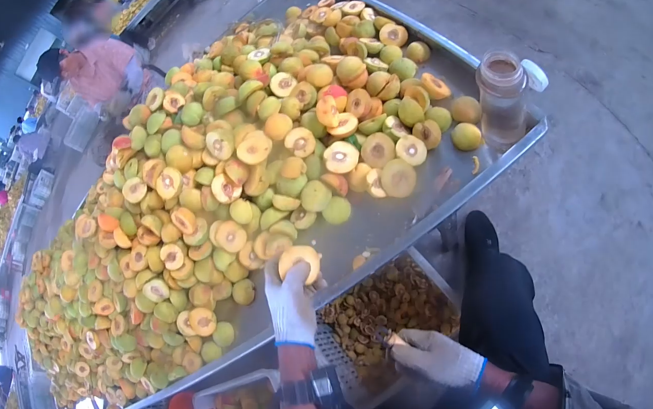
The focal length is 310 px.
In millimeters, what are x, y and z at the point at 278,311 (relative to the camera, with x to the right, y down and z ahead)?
(-71, 158, 441)

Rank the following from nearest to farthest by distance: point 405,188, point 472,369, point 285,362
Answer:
point 472,369
point 285,362
point 405,188

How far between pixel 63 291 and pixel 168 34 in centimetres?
313.3

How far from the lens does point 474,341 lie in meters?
0.393

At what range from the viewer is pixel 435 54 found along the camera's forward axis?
0.671 m

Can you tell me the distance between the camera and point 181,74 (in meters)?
0.765

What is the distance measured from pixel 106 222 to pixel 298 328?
0.578m

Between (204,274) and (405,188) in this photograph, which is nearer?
(405,188)

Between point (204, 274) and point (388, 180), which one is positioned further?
point (204, 274)

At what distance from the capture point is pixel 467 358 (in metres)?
0.367

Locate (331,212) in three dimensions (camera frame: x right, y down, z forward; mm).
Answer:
(9, 16, 633)

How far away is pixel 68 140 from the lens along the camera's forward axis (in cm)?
302.1

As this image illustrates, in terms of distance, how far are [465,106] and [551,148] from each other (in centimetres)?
58.7

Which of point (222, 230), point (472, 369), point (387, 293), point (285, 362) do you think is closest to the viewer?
point (472, 369)

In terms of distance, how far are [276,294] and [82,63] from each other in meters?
1.626

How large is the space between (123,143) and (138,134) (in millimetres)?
44

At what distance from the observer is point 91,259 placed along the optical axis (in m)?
0.690

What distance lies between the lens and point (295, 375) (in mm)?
390

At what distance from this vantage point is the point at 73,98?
9.242 ft

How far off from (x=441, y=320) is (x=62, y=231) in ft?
5.790

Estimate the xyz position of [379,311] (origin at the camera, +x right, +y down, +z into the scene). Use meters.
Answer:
(0.158, 0.311, 0.876)

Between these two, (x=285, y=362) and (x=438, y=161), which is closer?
(x=285, y=362)

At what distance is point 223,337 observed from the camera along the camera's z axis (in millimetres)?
643
